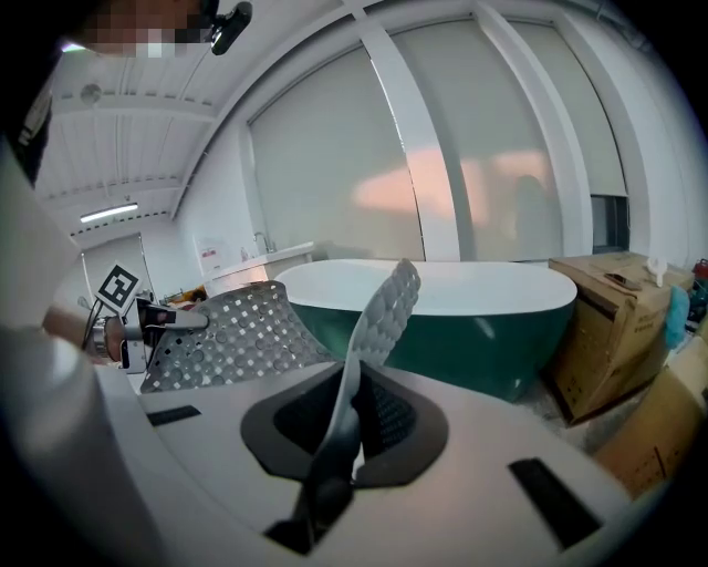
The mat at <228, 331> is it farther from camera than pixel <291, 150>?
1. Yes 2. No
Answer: 2.
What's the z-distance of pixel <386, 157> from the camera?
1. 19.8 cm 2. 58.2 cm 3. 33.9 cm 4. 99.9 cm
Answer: 4.
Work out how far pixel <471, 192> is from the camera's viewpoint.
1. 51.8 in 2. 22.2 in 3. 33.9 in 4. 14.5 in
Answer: 3.
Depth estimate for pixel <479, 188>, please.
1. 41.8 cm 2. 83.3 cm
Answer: 2.
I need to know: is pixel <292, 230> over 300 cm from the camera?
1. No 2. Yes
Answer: 1.
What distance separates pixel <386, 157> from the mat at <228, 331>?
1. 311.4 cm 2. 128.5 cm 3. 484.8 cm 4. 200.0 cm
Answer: 2.
